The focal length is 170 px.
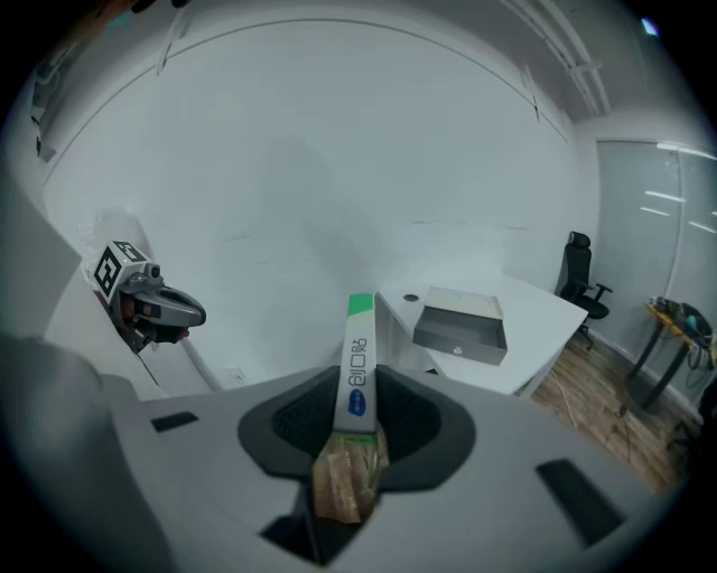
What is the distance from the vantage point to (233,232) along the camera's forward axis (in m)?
0.541

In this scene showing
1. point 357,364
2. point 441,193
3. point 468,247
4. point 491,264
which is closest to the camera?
point 357,364

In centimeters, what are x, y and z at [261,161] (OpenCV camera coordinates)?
(-35.1, -44.1, 48.1)

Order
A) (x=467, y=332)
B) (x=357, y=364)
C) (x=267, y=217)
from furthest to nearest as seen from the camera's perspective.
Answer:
1. (x=267, y=217)
2. (x=467, y=332)
3. (x=357, y=364)

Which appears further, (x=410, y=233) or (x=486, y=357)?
(x=410, y=233)

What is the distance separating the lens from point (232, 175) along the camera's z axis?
470 mm

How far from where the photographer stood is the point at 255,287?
2.067ft

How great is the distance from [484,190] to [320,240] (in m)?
0.880

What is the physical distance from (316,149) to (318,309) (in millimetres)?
640

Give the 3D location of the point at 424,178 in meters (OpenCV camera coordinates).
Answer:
(0.279, -0.454, 0.633)

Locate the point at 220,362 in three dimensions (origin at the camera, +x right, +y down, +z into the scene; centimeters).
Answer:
(-73.4, 41.3, 70.0)

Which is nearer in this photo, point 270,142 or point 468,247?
point 270,142

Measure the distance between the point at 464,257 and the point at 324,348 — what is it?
2.841ft

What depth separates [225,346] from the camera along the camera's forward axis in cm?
68.0

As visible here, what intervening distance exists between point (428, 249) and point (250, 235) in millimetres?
756

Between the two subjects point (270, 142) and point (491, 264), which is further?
point (491, 264)

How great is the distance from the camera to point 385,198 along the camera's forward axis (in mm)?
631

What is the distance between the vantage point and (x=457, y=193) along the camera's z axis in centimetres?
68.5

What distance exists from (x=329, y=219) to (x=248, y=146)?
425 millimetres

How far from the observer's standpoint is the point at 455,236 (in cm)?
75.9

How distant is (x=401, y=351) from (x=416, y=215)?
26.55 inches

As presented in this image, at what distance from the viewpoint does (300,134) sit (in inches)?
18.85

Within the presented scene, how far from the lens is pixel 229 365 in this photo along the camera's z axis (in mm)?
718
